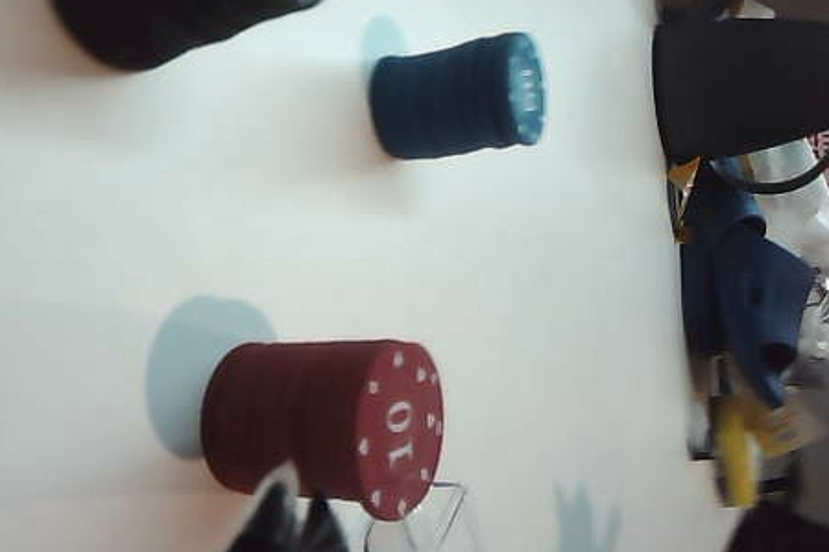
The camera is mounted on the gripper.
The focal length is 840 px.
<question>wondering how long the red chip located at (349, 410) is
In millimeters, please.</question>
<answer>60 millimeters</answer>
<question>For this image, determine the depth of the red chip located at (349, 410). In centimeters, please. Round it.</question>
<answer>19 centimeters</answer>
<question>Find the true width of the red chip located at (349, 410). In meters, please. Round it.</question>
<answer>0.03 meters</answer>
